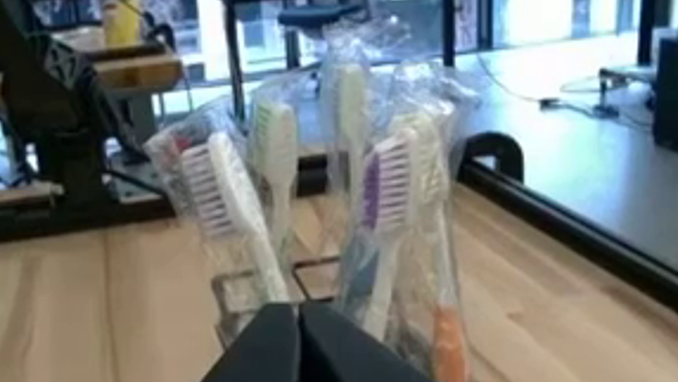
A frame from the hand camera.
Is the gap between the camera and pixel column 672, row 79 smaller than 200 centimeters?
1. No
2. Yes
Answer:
1. No
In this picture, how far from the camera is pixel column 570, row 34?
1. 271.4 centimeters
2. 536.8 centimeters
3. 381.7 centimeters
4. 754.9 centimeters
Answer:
2. 536.8 centimeters
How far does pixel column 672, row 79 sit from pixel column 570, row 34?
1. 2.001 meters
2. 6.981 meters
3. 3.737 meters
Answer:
1. 2.001 meters
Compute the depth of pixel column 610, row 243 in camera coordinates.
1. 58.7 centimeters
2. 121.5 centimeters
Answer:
1. 58.7 centimeters
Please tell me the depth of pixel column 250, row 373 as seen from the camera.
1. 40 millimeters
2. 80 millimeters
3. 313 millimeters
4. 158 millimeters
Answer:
2. 80 millimeters
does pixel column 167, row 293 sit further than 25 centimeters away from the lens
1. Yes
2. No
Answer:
1. Yes
